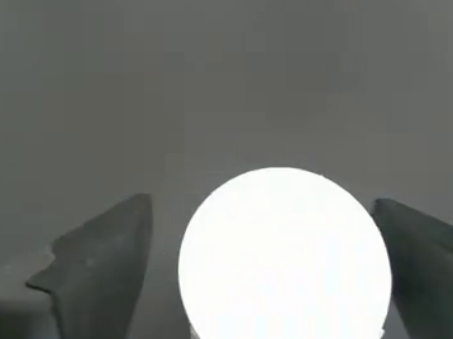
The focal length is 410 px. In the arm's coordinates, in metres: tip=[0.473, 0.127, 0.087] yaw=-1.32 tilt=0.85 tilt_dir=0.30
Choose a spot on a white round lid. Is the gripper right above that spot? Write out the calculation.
White round lid: pixel (285, 270)
Going straight down, the gripper lands at: (266, 209)
Error right in the image: about 0.003 m
Error up in the image: about -0.018 m
Image right, in the arm's axes = (cos(yaw), sin(yaw)) = (cos(-1.32), sin(-1.32)) = (0.248, -0.969)
Image up, in the arm's axes = (-sin(yaw), cos(yaw)) = (0.969, 0.248)
Move = error right * image right + error up * image up = 0.003 * (0.248, -0.969) + (-0.018) * (0.969, 0.248) = (-0.017, -0.007) m
Target = tip + move = (0.473, 0.127) + (-0.017, -0.007) = (0.456, 0.120) m
Distance to move = sqrt((-0.017)^2 + (-0.007)^2) = 0.018 m
Lined up (within 0.02 m)? 0.018 < 0.02, so yes
